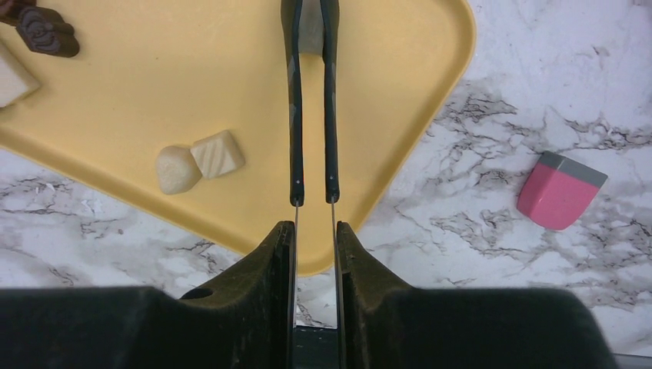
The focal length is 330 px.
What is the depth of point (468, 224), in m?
0.27
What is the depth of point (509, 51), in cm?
22.4
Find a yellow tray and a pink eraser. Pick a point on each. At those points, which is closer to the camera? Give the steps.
Yellow tray: at (175, 77), depth ≈ 21.1 cm
Pink eraser: at (562, 186), depth ≈ 23.7 cm
Compare the depths: 21.1 < 23.7
Closer to the camera: yellow tray
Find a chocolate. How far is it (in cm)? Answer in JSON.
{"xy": [46, 32], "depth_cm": 18.5}
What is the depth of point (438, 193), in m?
0.26
